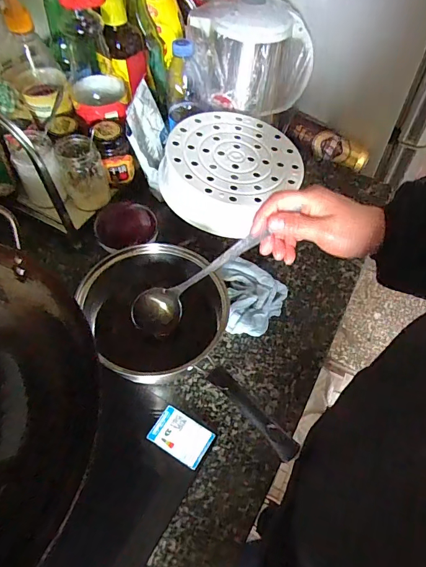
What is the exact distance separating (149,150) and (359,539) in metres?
0.603

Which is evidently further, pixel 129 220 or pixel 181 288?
pixel 129 220

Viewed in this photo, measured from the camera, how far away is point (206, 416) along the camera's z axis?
505 mm

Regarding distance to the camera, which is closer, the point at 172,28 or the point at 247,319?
the point at 247,319

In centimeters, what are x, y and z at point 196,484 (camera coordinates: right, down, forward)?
(-1.8, 23.1, 46.0)

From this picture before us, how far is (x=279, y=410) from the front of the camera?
513 mm

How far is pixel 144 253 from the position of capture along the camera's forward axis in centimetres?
53.5

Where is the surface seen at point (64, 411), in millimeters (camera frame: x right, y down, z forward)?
(-186, 161, 507)

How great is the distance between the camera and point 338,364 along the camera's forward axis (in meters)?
1.395

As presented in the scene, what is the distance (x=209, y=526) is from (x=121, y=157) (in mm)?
524

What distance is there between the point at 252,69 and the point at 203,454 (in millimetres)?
579

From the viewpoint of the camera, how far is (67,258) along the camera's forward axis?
62.8 centimetres

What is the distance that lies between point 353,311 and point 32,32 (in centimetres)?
132.6

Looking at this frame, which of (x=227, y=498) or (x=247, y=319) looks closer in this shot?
(x=227, y=498)

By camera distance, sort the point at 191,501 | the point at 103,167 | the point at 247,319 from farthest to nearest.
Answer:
the point at 103,167 → the point at 247,319 → the point at 191,501

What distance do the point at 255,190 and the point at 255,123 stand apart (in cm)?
16.2

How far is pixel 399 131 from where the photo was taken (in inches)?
30.26

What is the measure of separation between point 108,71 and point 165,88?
0.127 m

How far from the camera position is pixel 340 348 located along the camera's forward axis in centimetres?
142.2

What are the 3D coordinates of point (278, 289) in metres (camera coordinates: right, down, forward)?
(0.096, 0.010, 0.590)

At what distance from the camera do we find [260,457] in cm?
48.1

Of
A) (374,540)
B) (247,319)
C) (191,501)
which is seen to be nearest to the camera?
(374,540)

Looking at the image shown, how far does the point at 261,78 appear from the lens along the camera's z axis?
2.172ft
